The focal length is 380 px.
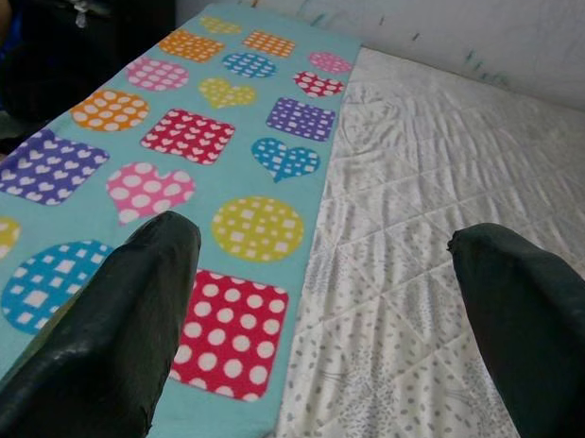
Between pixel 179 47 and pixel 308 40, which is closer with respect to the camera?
pixel 179 47

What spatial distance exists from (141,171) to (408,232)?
1.444 feet

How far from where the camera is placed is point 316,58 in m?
1.075

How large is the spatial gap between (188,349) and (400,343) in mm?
251

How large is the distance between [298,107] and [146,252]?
2.709 ft

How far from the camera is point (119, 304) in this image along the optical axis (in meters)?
0.061

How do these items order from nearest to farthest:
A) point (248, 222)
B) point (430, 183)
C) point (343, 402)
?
1. point (343, 402)
2. point (248, 222)
3. point (430, 183)

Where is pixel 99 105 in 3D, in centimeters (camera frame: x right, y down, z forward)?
(-35.8, -21.1, 71.2)

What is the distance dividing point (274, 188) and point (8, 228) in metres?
0.367

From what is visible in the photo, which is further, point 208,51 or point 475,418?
point 208,51

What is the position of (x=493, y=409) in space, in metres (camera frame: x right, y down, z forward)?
(0.227, 0.215, 0.432)

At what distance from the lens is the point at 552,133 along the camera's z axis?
41.43 inches

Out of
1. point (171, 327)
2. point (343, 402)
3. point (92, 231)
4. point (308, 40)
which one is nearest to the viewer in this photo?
point (171, 327)

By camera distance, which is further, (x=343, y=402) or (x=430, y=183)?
(x=430, y=183)

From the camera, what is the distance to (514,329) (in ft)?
0.245

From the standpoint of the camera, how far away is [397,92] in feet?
3.400

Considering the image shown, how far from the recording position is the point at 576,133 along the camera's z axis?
109.1 centimetres

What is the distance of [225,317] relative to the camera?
1.476ft

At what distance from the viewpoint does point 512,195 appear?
76.8cm

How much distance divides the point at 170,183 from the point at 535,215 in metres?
0.672

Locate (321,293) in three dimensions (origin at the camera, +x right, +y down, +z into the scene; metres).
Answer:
(0.038, 0.097, 0.505)

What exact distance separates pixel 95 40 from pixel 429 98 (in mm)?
935

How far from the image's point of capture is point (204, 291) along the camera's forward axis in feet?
1.549
